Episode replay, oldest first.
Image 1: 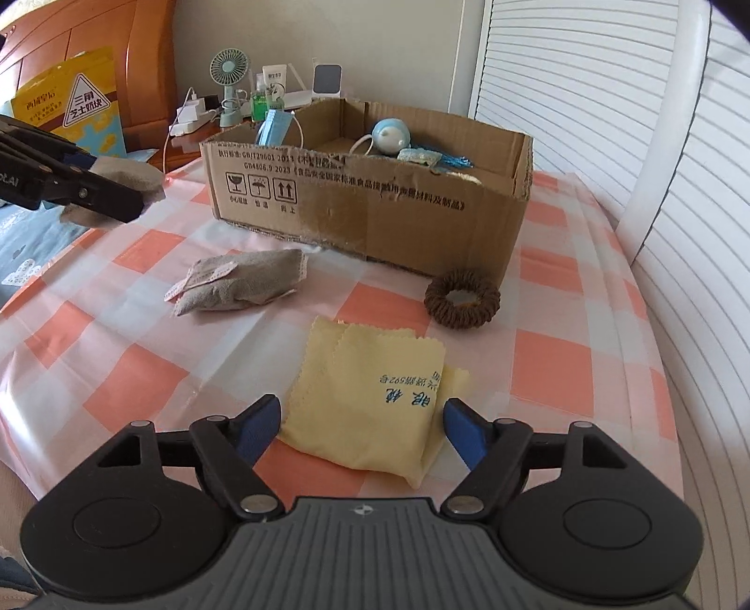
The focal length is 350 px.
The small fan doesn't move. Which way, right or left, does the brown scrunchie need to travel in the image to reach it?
left
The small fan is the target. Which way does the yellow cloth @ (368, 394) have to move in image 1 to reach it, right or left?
left
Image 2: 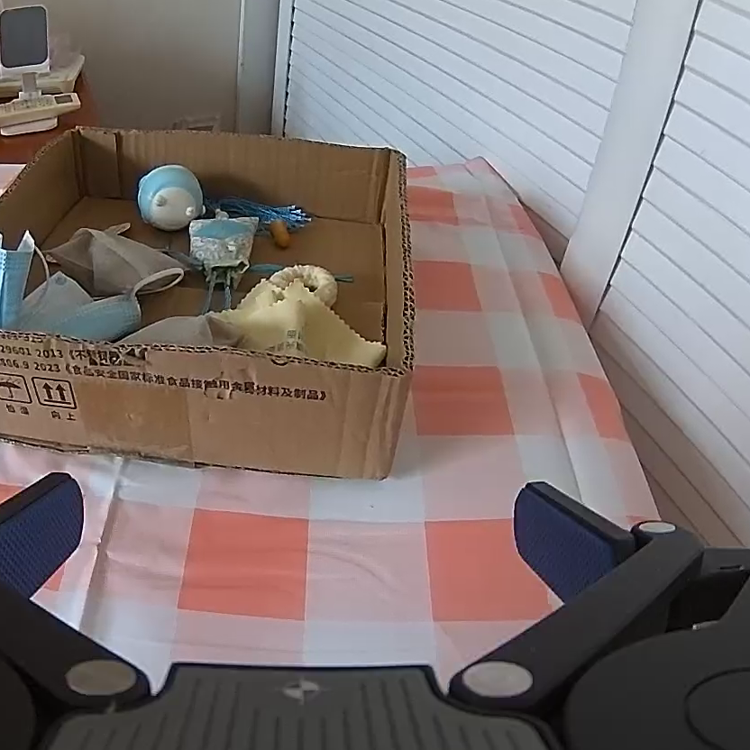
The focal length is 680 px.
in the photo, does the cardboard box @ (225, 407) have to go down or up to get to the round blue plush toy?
up
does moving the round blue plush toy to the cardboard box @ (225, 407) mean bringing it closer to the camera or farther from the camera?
closer
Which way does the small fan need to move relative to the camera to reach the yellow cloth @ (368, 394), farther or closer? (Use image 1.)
closer
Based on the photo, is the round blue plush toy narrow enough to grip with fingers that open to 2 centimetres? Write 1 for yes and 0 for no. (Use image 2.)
0
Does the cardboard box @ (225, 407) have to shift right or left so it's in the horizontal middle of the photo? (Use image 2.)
right
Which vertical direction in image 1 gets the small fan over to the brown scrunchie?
down
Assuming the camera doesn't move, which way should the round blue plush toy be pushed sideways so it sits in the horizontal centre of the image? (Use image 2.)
right
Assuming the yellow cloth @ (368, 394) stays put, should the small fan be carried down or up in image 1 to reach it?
down
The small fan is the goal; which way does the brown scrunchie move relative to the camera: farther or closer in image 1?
farther
